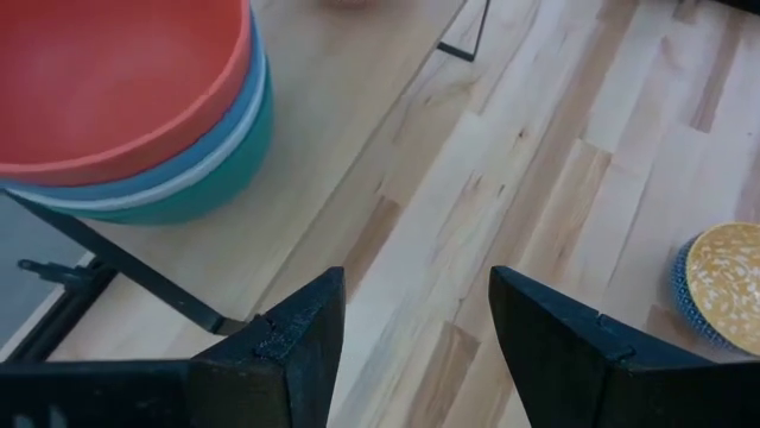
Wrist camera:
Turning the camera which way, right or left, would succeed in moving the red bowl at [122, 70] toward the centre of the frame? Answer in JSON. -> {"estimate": "left"}
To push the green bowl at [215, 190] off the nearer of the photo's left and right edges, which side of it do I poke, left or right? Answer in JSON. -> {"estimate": "right"}
